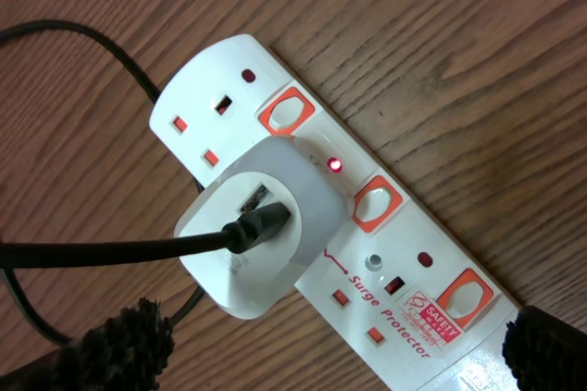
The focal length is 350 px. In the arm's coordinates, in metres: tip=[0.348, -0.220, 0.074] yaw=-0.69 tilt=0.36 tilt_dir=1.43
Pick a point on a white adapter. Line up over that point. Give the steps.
White adapter: pixel (247, 278)
Where the gripper would land: (370, 261)
Offset right in the image: about -0.040 m
Offset up in the image: about 0.001 m
Image right, in the arm's axes = (cos(yaw), sin(yaw)) = (cos(-0.69), sin(-0.69)) = (0.771, -0.637)
Image up, in the arm's axes = (-sin(yaw), cos(yaw)) = (0.637, 0.771)
Move = offset right * image right + offset up * image up = -0.040 * (0.771, -0.637) + 0.001 * (0.637, 0.771) = (-0.030, 0.026) m
Target = tip + move = (0.348, -0.220) + (-0.030, 0.026) = (0.318, -0.194) m
Distance to move = sqrt((-0.030)^2 + 0.026^2) = 0.040 m
Lined up before the move (within 0.02 m)? 0.040 >= 0.02, so no
